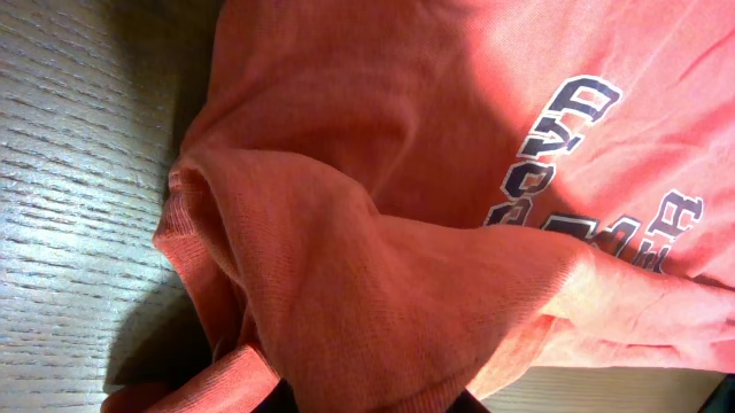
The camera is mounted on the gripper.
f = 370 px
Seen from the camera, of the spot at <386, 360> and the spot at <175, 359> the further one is the spot at <175, 359>.
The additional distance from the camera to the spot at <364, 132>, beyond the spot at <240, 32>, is 25 mm.
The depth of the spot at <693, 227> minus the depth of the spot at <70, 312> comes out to 152 mm.
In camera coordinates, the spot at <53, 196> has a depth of 104 mm.
